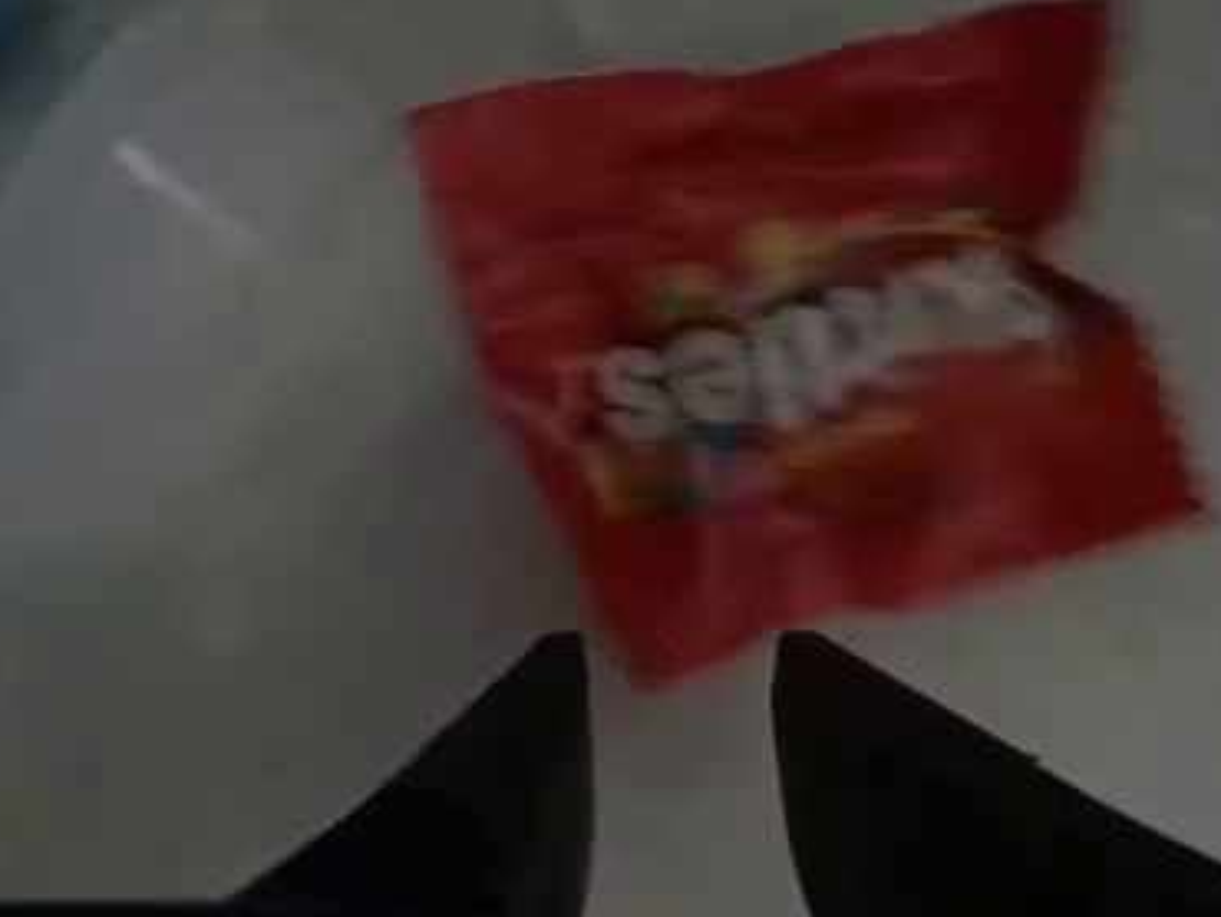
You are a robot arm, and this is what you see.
Query: is the red packet over 32mm wide
Result: yes
Query: Depth estimate for the red packet, please. In millimetres, please. Reply in plain English.
Result: Its depth is about 119mm.
